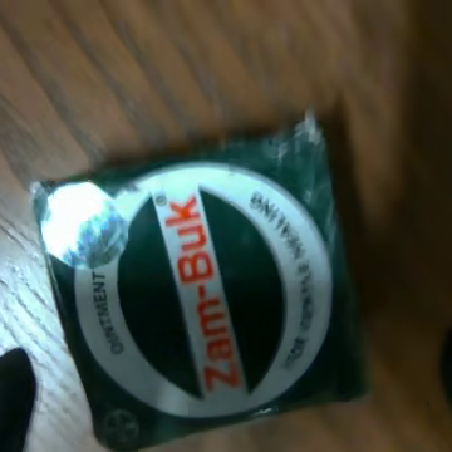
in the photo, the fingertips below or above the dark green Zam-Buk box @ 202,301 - below
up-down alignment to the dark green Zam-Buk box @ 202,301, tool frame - 0.8 inches up
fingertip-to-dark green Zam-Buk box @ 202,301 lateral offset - 0.2 inches left
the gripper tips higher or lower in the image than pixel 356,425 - higher
